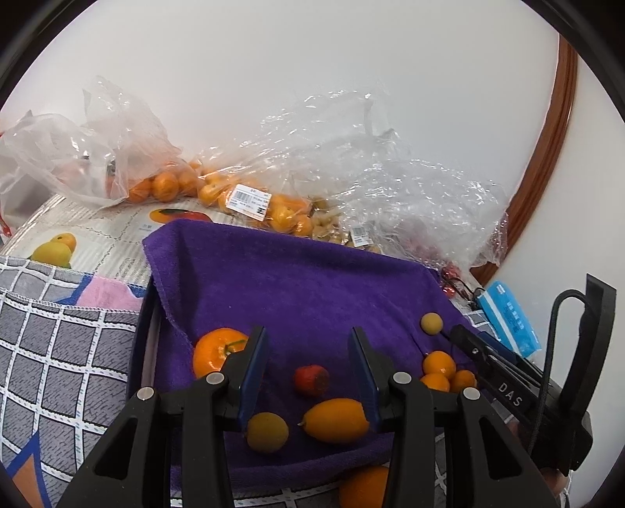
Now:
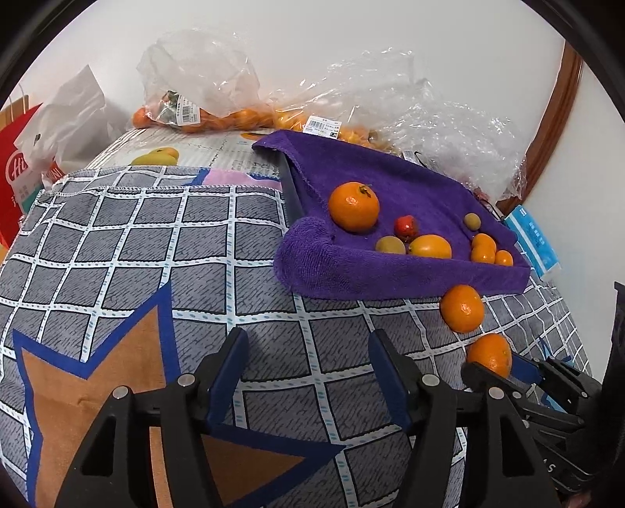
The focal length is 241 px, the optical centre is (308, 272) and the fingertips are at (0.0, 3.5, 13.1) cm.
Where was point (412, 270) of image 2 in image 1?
[275, 481]
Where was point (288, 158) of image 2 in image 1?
[156, 280]
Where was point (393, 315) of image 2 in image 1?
[261, 505]
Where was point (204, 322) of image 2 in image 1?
[62, 480]
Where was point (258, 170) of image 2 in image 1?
[144, 277]
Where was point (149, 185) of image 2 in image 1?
[36, 296]
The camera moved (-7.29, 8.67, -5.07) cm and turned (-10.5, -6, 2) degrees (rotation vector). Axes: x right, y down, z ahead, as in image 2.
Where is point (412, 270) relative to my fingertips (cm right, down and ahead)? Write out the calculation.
Same point in image 1: (275, 481)
Lens distortion: too large to triangulate
Depth by eye: about 15.0 cm
Right of the camera: about 6.9 cm
Down from the camera: about -0.1 cm
From the fingertips = (right, down, depth) - fingertips = (6.9, -0.1, 15.0) - (0.0, 3.5, 13.1) = (6.9, -3.6, 1.9) cm
Would the fingertips close on that exact spot? no
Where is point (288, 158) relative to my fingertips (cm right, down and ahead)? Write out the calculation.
Same point in image 1: (156, 280)
Lens distortion: too large to triangulate
Depth by eye: about 20.4 cm
Right of the camera: about -1.9 cm
Down from the camera: about -10.4 cm
From the fingertips = (right, down, depth) - fingertips = (-1.9, -10.4, 20.4) - (0.0, 3.5, 13.1) = (-1.9, -13.9, 7.3) cm
Would the fingertips close on that exact spot? no
